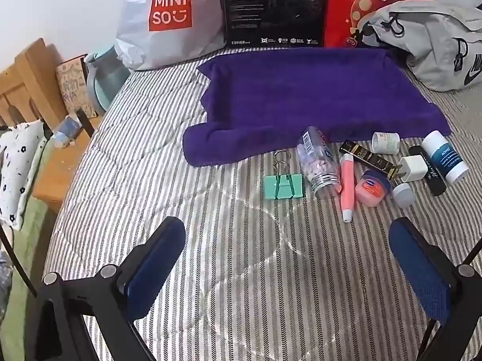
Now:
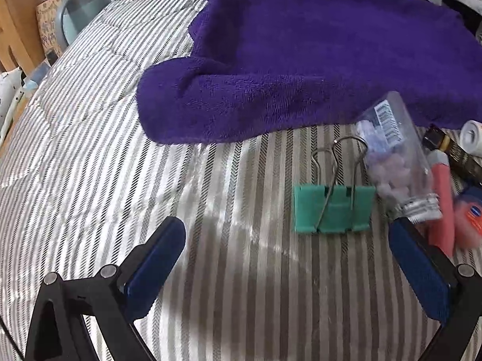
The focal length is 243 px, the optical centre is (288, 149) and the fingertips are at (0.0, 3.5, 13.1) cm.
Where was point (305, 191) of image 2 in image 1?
[268, 178]
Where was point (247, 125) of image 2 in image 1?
[241, 153]
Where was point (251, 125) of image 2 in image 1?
[243, 153]
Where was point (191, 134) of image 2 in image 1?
[213, 160]
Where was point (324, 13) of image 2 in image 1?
[285, 76]
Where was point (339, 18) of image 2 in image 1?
[295, 78]
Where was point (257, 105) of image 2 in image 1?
[246, 143]
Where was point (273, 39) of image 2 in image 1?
[252, 102]
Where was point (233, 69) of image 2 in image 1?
[230, 125]
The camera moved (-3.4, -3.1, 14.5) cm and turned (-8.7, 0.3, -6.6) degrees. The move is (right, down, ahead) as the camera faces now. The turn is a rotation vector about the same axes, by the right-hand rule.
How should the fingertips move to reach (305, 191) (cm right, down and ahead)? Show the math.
Match in image 1: (268, 178)
Lens distortion: small
Corrected for the turn = (268, 178) rotated by (8.7, -0.3, 6.6) degrees = (266, 139)
Disparity in y = 139 - 191 = -52 px
Pixels from centre = 139 - 149 = -10 px
Depth = (focal length * move down - pixels from centre * move ahead) / disparity = (243 * (-3.1) - (-10) * 14.5) / (-52) = (-753.3 - (-145)) / (-52) = -608.3 / (-52) = 11.7 cm
Right of the camera = (x - centre x) * depth / focal length = (305 - 288) * 11.7 / 243 = 0.8 cm
Down from the camera = (y - centre y) * depth / focal length = (191 - 149) * 11.7 / 243 = 2.0 cm
From the fingertips = (right, down, depth) - fingertips = (0.8, 2.0, 11.7) - (0.0, 3.5, 13.1) = (0.8, -1.5, -1.4) cm
Between the fingers? maybe
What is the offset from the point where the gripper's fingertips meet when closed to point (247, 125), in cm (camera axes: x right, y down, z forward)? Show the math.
Match in image 1: (241, 153)
Lens distortion: too large to triangulate
Depth ≈ 14.4 cm
Right of the camera = (x - centre x) * depth / focal length = (247 - 288) * 14.4 / 243 = -2.4 cm
Down from the camera = (y - centre y) * depth / focal length = (125 - 149) * 14.4 / 243 = -1.4 cm
From the fingertips = (right, down, depth) - fingertips = (-2.4, -1.4, 14.4) - (0.0, 3.5, 13.1) = (-2.4, -4.9, 1.3) cm
Between the fingers? no
